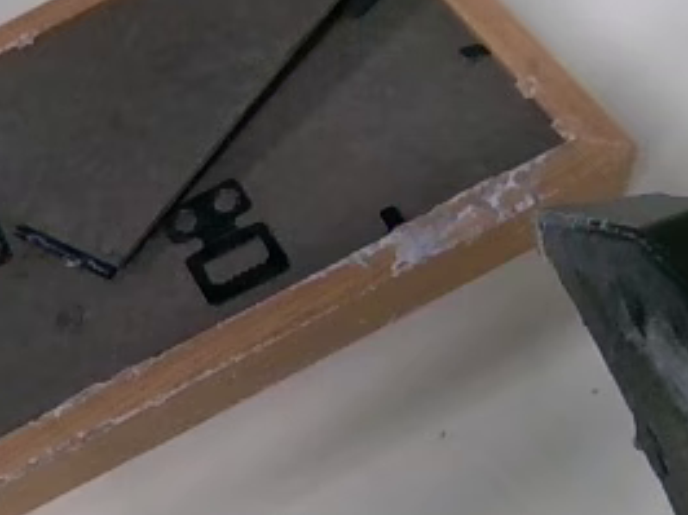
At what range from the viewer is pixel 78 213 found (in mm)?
188

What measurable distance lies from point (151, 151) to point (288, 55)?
3.3cm

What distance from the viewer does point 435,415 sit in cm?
18.4

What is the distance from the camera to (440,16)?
0.209 m

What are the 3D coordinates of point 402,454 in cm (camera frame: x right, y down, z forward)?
(1.0, 3.4, 18.1)

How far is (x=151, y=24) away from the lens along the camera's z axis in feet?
0.687

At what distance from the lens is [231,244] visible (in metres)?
0.187

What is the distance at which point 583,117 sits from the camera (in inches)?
7.66

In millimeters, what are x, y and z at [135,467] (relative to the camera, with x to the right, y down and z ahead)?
(-38, 38, 182)

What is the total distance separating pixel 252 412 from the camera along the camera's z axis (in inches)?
7.26

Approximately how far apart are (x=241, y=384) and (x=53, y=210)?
4.9 centimetres

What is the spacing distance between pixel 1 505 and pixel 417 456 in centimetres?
7.3

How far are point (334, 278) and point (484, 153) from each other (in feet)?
0.118

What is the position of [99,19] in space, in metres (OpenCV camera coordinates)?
(-0.051, -0.050, 0.212)

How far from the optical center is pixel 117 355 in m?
0.177

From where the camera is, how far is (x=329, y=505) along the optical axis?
0.178 metres
